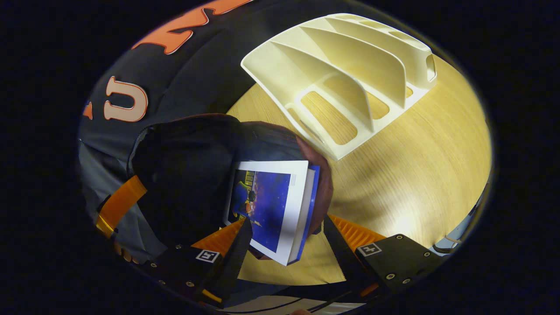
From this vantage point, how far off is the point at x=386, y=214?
16.5 cm.

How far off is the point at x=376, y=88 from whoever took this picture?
20.4 cm.

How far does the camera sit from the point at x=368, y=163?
21.0 cm.

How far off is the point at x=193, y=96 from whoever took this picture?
40.3 cm.

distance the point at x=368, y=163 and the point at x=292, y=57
27.8 cm.

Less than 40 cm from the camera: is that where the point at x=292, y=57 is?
Yes.

